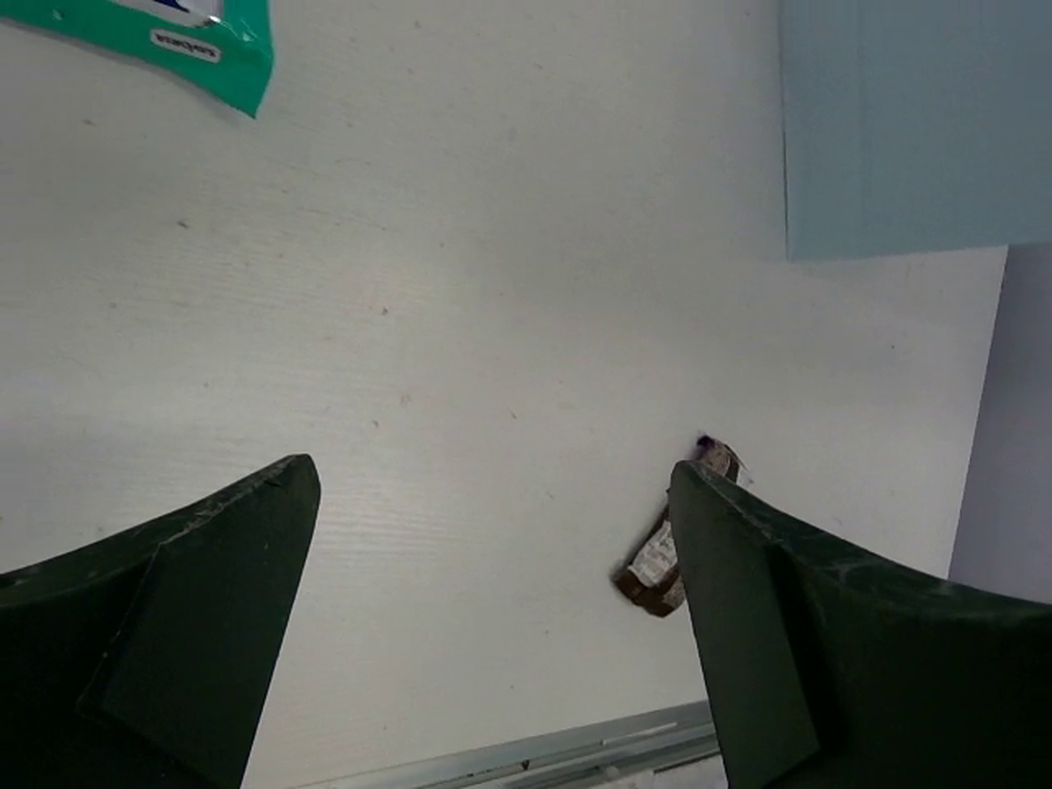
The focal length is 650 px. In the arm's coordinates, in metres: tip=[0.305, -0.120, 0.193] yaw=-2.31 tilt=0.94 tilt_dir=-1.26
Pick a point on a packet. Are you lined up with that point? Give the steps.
Packet: pixel (214, 41)
Spot straight below the gripper: (285, 401)
Offset right in the picture ≈ -0.030 m
Offset up in the picture ≈ 0.141 m
Picture right, in the arm's axes = (cos(yaw), sin(yaw)) = (cos(-2.31), sin(-2.31)) = (-0.674, -0.739)
Picture up, in the arm's axes = (-sin(yaw), cos(yaw)) = (0.739, -0.674)
Move = offset right × picture right + offset up × picture up = -0.030 × (-0.674, -0.739) + 0.141 × (0.739, -0.674) = (0.124, -0.073) m
New position = tip + move = (0.305, -0.120) + (0.124, -0.073) = (0.429, -0.193) m
Distance to move = √(0.124² + (-0.073)²) = 0.144 m
Lined up (within 0.02 m)? 0.144 ≥ 0.02, so no
